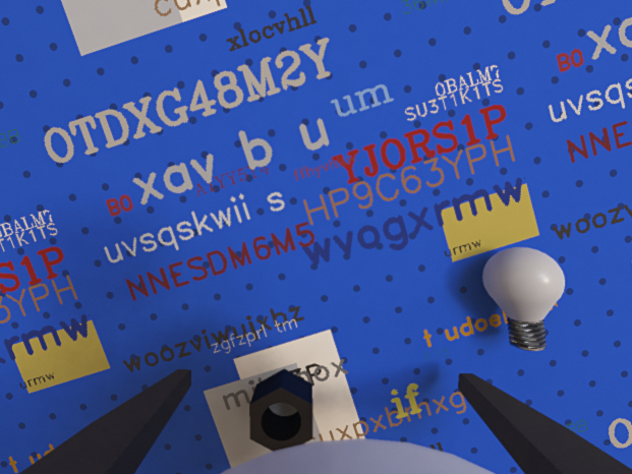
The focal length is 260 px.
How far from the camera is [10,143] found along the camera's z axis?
0.360 ft

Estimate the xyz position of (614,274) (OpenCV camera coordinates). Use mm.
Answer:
(133, 17, 118)

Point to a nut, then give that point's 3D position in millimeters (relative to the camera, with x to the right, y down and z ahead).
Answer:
(278,425), at (-17, 83, 114)

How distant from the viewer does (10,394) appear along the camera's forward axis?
11.7 centimetres

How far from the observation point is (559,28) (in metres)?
0.111

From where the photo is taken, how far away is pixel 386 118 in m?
0.112

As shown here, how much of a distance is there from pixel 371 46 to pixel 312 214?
0.074 m

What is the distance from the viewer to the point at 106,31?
4.22 inches

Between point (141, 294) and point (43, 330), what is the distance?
0.157ft

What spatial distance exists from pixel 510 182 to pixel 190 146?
0.138 meters

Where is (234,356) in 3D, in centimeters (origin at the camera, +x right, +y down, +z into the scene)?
(-3.7, 5.4, 11.8)

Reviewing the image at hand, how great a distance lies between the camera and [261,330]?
0.384ft

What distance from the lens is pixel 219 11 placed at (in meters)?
0.108

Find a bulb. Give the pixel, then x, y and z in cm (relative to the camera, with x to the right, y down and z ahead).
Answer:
(524, 292), at (7.4, 2.0, 9.4)

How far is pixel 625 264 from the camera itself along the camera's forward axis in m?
0.118

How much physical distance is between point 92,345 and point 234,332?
0.212ft
